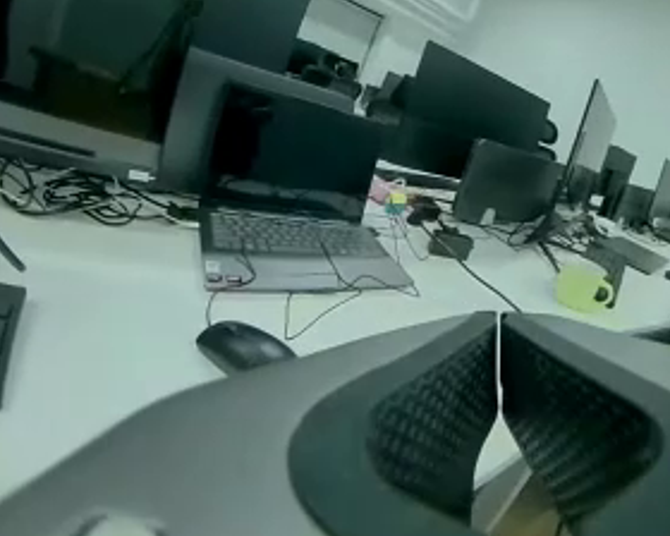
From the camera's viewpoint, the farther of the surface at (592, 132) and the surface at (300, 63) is the surface at (300, 63).
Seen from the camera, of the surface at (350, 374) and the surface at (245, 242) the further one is the surface at (245, 242).
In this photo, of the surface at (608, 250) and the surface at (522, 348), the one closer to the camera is the surface at (522, 348).
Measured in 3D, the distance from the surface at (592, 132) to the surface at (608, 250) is sixty centimetres.
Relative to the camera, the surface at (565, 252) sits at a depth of ninety-two centimetres.
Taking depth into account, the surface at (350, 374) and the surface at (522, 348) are five centimetres apart.
